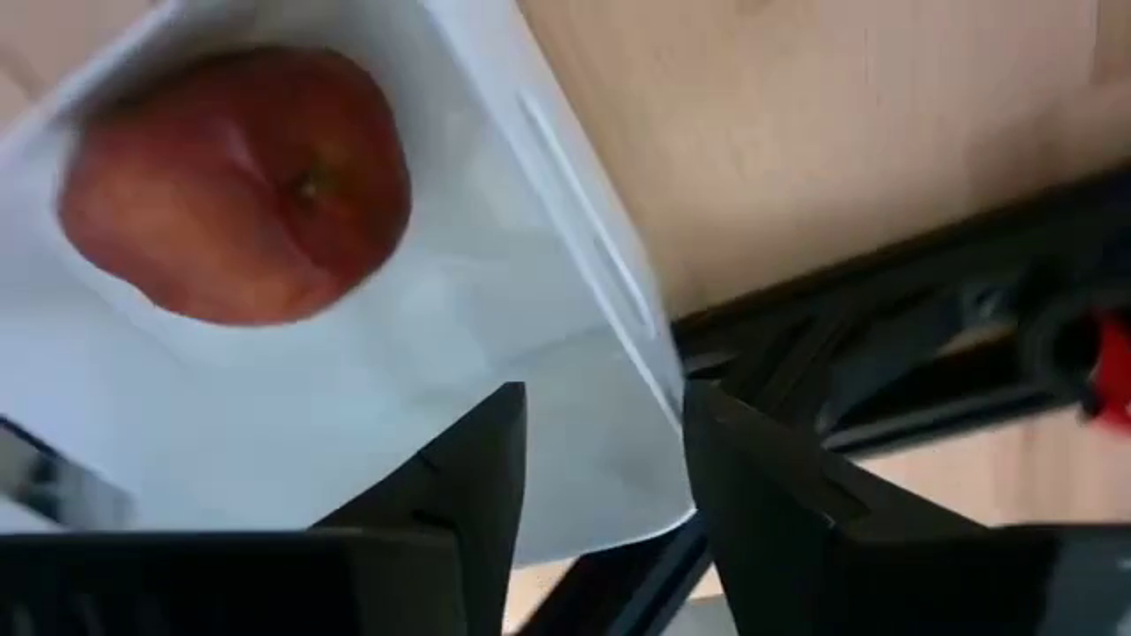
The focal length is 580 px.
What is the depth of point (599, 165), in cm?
16.8
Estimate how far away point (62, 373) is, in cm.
20.7
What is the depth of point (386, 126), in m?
0.145
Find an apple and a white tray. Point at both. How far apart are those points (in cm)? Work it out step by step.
Apple: pixel (237, 196), depth ≈ 12.4 cm
White tray: pixel (244, 424), depth ≈ 24.0 cm
Gap in the image plane ≈ 9.6 cm
Depth gap = 24.0 - 12.4 = 11.6 cm
Total distance = sqrt(gap in the image plane^2 + depth gap^2) = sqrt(9.6^2 + 11.6^2) = 15.1 cm
